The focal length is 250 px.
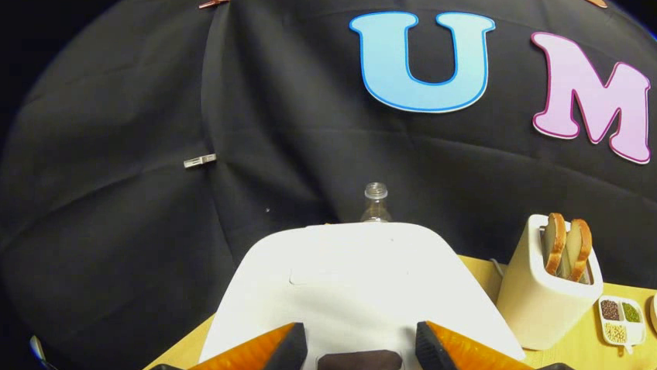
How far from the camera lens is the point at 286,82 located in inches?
24.36

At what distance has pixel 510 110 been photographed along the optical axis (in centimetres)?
39.1

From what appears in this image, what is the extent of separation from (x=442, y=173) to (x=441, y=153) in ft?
0.166

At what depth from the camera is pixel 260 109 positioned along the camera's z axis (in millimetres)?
690

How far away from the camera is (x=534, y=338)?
0.190 m

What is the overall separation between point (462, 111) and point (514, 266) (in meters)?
0.362

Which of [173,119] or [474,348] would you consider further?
[173,119]

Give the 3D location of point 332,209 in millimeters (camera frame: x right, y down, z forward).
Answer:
(12, 78, 690)

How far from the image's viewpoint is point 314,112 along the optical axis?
2.008ft

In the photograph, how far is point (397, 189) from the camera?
57.7cm

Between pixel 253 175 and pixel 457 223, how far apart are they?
0.623 m

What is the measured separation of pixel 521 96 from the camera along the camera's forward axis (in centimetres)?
36.8

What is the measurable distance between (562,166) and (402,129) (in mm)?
367

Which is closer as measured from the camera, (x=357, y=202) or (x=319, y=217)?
(x=357, y=202)

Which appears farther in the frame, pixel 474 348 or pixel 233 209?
pixel 233 209

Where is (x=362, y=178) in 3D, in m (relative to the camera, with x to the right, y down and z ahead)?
(0.083, -0.018, 0.612)

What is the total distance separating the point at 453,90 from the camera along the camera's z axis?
44.3 cm
